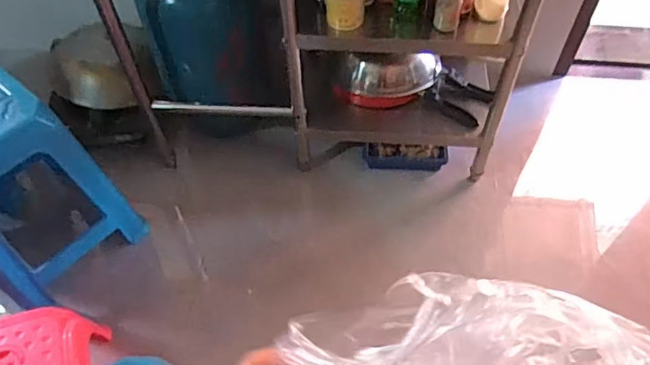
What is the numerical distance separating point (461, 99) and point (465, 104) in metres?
0.020

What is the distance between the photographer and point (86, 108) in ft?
5.274

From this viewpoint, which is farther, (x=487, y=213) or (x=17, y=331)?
(x=487, y=213)

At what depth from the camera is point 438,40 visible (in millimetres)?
1243

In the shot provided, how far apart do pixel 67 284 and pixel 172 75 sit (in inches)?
23.71

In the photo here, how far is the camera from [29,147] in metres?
1.142

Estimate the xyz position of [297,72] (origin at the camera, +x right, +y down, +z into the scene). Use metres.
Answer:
(-0.062, -0.258, 1.256)

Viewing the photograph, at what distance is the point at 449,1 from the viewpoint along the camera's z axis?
3.673 feet

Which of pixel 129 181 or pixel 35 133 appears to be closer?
pixel 35 133

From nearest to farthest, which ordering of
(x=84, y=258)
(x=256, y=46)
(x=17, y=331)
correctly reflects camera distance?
(x=17, y=331) → (x=84, y=258) → (x=256, y=46)

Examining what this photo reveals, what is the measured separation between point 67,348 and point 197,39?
2.641 feet

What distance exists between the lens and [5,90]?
1145 millimetres

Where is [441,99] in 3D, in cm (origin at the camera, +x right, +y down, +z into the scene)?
(31.6, -22.4, 142.2)

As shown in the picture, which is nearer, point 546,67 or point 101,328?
point 101,328

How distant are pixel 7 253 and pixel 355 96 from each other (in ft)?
3.060

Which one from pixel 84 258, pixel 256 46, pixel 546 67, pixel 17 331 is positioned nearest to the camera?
pixel 17 331

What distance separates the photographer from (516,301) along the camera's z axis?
0.899 feet

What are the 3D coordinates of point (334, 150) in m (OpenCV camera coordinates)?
(0.029, -0.094, 1.570)

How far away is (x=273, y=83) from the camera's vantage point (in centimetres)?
155.6

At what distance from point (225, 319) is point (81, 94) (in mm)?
789

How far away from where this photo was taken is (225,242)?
1577 mm

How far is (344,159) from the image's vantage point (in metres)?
1.586

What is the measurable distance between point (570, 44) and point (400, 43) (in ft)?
2.259
